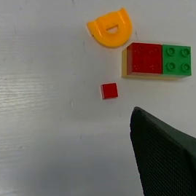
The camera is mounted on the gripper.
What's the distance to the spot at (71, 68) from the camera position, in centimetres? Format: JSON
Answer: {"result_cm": 32.4}
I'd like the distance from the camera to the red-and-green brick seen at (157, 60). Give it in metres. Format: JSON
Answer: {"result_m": 0.306}
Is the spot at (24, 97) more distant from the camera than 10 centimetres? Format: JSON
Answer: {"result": true}
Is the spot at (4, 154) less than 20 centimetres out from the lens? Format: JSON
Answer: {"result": false}
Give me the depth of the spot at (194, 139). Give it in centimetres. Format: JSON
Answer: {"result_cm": 10.4}
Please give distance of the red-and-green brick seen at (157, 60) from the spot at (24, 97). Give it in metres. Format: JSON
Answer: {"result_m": 0.148}
